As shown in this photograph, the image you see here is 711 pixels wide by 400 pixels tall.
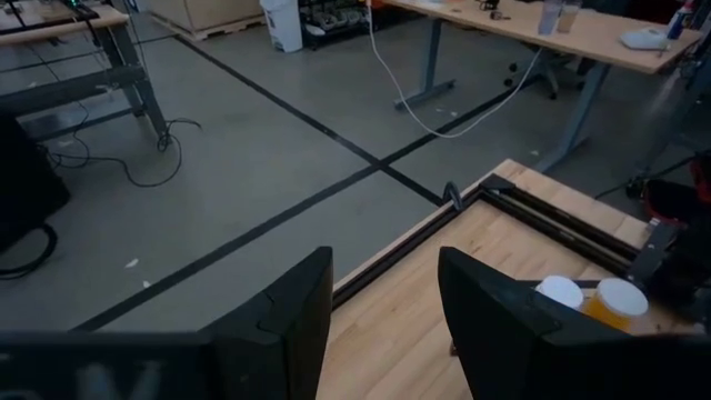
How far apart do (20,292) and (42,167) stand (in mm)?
667

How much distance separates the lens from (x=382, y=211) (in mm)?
2038

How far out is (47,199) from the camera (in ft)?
6.266

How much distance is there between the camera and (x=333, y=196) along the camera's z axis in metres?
2.134

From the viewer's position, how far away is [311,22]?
160.61 inches

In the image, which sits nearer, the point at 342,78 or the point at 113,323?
the point at 113,323

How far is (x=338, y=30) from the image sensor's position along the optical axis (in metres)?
4.191

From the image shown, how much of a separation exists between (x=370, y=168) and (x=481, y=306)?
228.0 cm

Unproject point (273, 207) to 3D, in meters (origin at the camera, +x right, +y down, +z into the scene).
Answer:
(-0.479, 0.022, 2.051)

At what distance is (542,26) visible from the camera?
2.020m

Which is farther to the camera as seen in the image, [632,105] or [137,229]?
[632,105]

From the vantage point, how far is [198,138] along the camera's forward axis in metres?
2.603

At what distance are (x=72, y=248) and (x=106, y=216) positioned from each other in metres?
0.240

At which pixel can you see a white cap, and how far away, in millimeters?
(619, 302), 367 millimeters

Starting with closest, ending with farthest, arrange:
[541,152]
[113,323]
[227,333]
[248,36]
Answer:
[227,333] < [113,323] < [541,152] < [248,36]

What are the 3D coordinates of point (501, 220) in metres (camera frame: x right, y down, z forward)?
(0.305, 0.037, 0.763)

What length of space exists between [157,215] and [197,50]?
277.5 cm

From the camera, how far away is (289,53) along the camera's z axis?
3.923m
